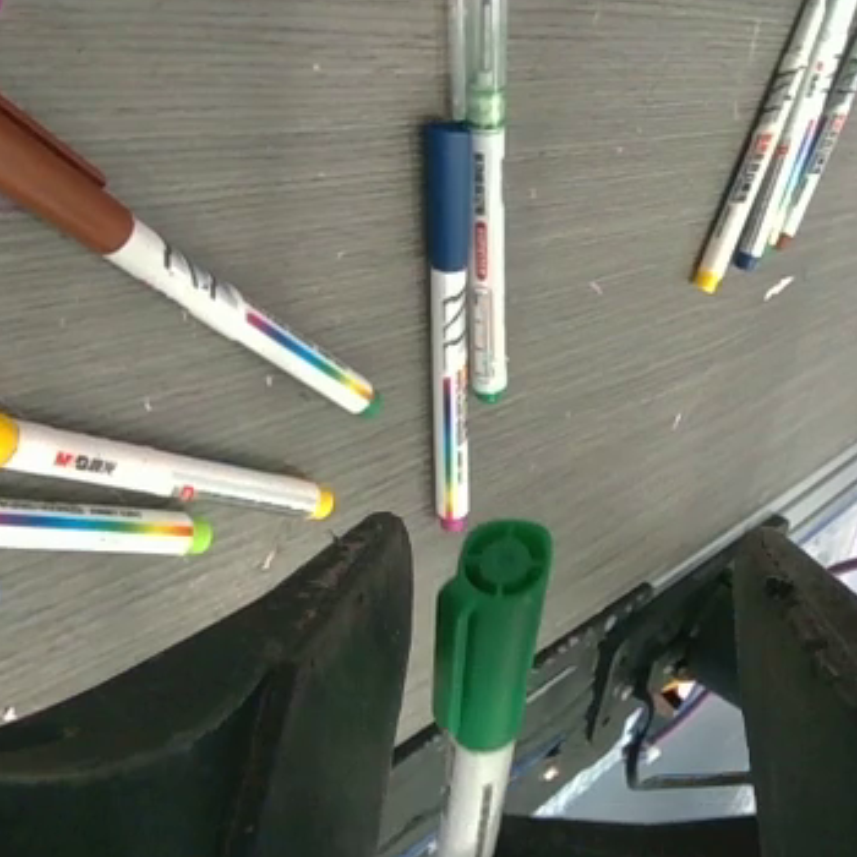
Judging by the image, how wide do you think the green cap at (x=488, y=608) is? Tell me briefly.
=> Looks like 1.3cm.
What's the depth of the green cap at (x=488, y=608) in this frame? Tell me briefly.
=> Roughly 13.1cm.
